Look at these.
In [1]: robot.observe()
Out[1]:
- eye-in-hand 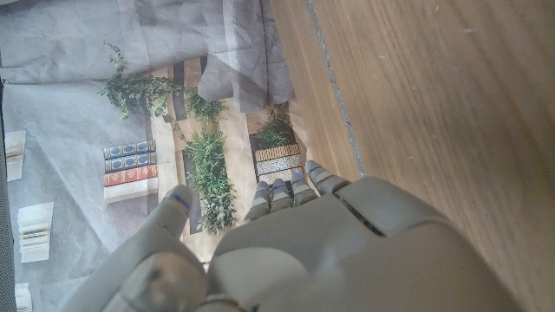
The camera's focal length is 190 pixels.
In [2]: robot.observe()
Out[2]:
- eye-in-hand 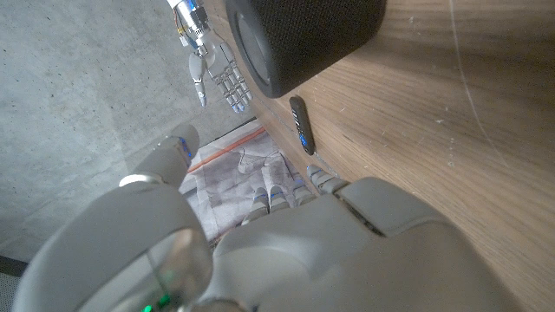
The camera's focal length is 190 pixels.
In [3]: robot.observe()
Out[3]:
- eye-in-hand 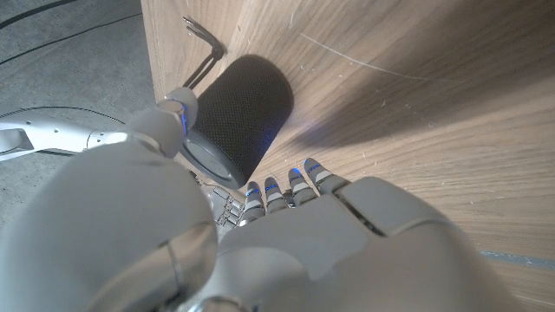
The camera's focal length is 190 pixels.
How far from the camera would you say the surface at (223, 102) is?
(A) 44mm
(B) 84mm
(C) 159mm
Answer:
C
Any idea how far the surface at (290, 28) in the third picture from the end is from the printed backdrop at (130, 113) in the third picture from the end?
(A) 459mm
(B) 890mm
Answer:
A
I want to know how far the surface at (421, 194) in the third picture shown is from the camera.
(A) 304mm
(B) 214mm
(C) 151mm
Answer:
B
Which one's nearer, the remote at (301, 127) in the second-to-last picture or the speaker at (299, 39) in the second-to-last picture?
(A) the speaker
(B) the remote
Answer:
A
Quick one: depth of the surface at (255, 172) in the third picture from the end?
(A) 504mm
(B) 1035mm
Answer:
A
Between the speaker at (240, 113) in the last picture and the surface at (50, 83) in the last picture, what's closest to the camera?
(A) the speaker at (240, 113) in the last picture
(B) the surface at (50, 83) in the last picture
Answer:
A
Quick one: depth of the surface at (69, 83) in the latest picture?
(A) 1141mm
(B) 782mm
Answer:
A
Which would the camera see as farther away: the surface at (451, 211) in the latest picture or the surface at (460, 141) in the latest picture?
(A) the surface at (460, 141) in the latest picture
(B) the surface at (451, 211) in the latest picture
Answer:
B
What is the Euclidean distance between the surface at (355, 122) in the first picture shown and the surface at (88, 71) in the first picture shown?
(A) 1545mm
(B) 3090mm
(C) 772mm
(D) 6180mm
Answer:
C
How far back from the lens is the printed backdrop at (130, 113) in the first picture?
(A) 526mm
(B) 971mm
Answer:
A
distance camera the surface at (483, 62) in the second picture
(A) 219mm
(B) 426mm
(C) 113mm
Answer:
C
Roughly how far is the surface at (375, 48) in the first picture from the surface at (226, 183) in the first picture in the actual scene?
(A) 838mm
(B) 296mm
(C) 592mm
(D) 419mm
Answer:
D
